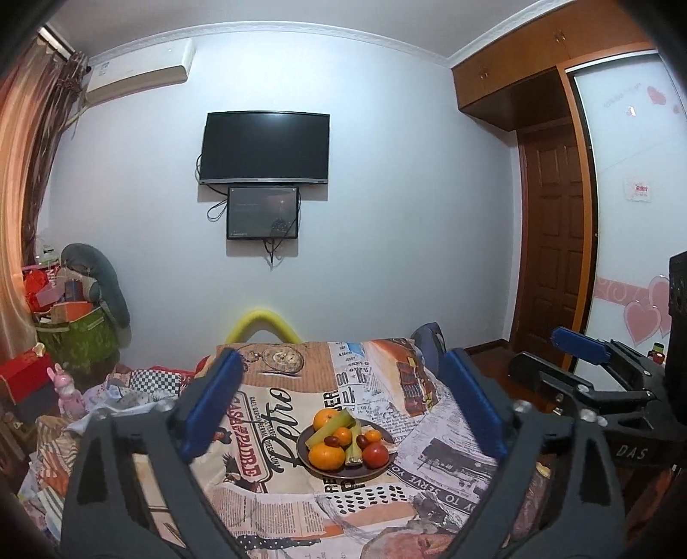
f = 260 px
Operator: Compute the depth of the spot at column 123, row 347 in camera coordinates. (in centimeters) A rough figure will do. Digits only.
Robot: 123
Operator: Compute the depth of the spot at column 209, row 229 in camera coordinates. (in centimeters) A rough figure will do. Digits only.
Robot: 133
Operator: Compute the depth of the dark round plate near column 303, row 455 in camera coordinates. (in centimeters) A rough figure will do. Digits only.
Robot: 41
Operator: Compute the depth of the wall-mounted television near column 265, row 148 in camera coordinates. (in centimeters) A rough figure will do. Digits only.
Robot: 129
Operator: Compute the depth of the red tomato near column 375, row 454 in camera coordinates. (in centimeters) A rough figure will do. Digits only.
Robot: 38
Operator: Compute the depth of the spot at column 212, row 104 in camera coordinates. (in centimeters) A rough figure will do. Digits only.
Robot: 120
